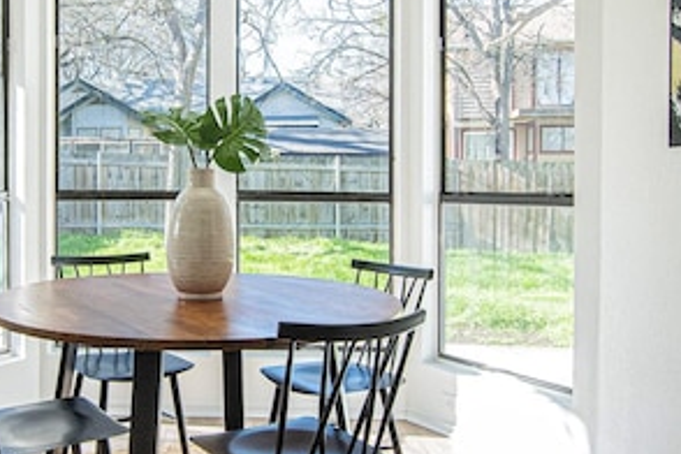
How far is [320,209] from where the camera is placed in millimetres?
4021

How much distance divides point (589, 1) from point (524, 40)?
46 cm

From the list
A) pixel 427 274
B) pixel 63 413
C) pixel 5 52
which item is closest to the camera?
pixel 63 413

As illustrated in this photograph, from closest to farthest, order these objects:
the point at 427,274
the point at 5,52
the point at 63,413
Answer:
the point at 63,413
the point at 427,274
the point at 5,52

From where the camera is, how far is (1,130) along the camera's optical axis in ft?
12.0

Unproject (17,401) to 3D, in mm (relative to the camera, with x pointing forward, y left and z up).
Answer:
(3667, 1553, -842)

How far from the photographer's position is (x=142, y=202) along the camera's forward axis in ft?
12.9

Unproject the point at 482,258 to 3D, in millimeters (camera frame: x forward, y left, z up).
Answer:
(3746, -626, -136)

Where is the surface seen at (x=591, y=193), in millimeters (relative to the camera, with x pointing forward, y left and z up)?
(3154, -923, 132)

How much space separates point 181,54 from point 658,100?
220cm

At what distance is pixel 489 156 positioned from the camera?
146 inches

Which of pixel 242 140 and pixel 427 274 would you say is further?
pixel 427 274

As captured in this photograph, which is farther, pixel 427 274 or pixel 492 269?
pixel 492 269

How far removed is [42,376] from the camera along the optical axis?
3788 mm

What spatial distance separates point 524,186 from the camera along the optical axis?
11.7ft

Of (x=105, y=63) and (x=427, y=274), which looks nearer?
(x=427, y=274)

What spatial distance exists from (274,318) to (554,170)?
173cm

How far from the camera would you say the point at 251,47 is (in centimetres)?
394

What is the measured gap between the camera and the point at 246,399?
12.8 ft

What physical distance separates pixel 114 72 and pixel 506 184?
1949 millimetres

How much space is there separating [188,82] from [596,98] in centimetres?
188

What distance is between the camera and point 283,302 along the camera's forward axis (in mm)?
2429

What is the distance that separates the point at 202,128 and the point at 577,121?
1538 mm
